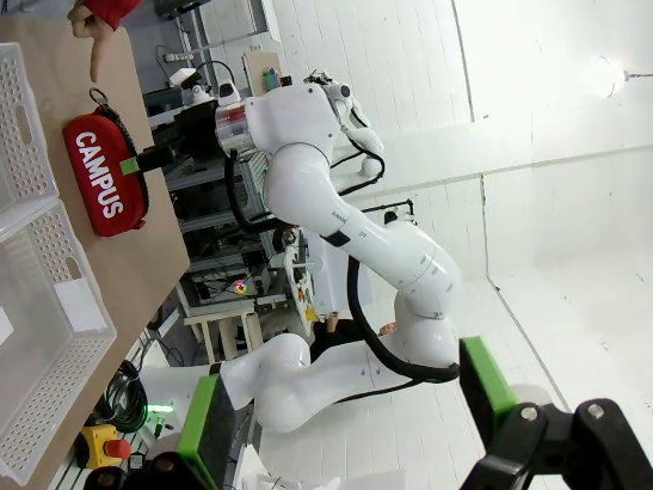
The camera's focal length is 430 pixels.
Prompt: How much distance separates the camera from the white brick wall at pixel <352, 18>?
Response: 3.67 m.

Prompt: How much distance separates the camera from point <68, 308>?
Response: 0.54 m.

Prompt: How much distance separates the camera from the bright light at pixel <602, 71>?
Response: 2.49 m.

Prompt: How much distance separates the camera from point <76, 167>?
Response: 0.62 m.

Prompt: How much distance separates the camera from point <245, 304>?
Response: 2.84 m.

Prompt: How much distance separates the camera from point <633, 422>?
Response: 2.25 m.

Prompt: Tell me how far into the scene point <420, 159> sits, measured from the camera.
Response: 4.15 m.

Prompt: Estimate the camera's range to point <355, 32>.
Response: 3.72 m.

